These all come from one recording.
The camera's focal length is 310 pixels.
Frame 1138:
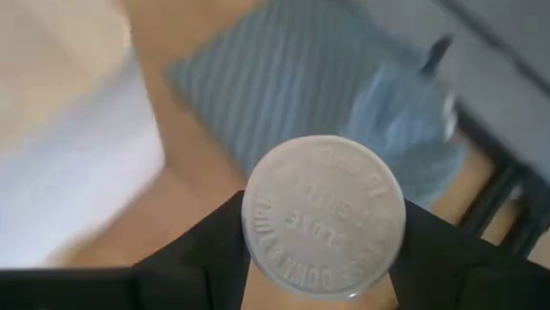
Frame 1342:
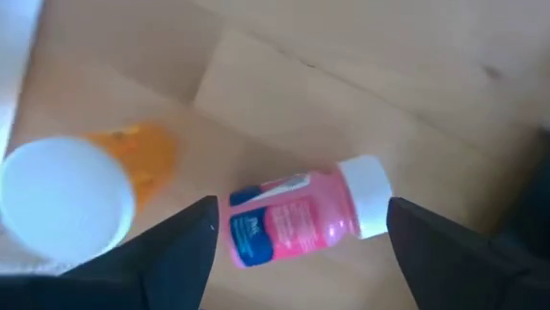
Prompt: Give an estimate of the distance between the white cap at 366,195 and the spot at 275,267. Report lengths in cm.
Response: 8.6

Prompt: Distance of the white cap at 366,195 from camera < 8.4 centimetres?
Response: No

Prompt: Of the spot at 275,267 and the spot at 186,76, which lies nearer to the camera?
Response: spot at 186,76

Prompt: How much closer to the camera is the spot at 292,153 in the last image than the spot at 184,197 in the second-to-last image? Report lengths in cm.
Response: 15.5

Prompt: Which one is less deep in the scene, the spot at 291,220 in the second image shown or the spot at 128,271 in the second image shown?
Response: spot at 128,271 in the second image shown

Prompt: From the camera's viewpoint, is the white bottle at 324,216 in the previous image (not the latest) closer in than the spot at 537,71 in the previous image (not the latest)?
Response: Yes

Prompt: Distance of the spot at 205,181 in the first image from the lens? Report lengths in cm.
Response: 33.4

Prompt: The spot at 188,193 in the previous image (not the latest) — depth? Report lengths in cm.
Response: 32.8

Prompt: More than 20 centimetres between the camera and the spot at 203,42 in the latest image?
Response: No

